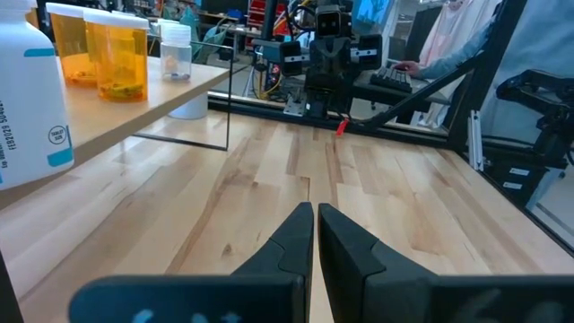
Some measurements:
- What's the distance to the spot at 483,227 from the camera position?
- ~40.0 centimetres
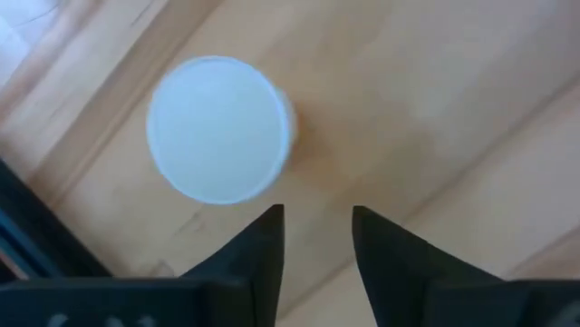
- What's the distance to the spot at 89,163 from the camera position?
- ~16.8 centimetres
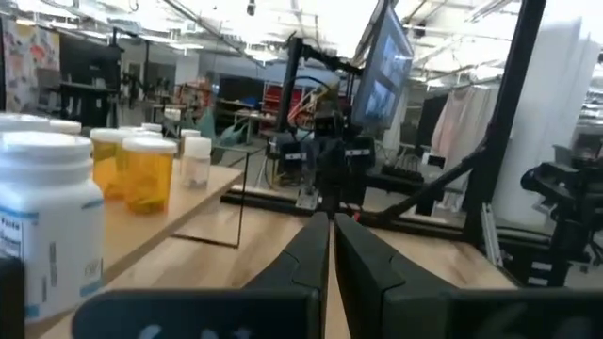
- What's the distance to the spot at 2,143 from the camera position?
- ~14.0 centimetres
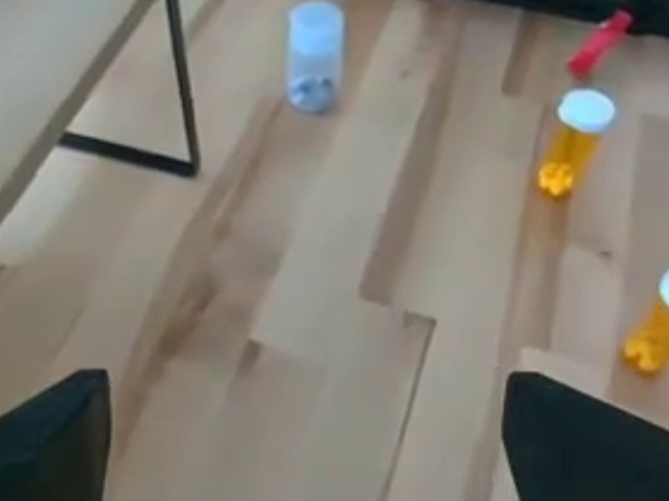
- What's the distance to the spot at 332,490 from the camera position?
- ~34.8 centimetres
